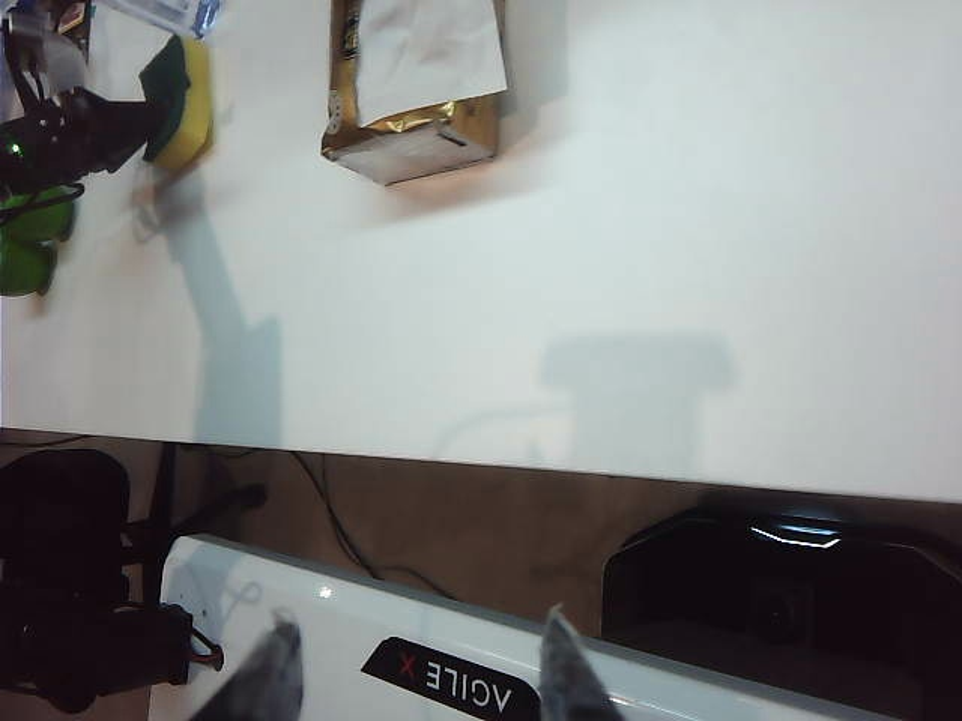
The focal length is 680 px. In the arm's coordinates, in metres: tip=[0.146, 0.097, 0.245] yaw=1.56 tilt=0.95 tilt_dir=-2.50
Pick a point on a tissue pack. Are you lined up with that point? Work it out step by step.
Tissue pack: at (445, 135)
Where the gripper would land if lowered straight down: (847, 529)
Error right in the image ≈ -0.176 m
Error up in the image ≈ 0.197 m
Image right, in the arm's axes = (cos(yaw), sin(yaw)) = (cos(1.56), sin(1.56)) = (0.011, 1.000)
Image up, in the arm's axes = (-sin(yaw), cos(yaw)) = (-1.000, 0.011)
Move = error right × image right + error up × image up = -0.176 × (0.011, 1.000) + 0.197 × (-1.000, 0.011) = (-0.199, -0.174) m
Goal = tip + move = (0.146, 0.097) + (-0.199, -0.174) = (-0.053, -0.077) m
Distance to move = √((-0.199)² + (-0.174)²) = 0.264 m
Lined up (within 0.02 m)? 0.264 ≥ 0.02, so no
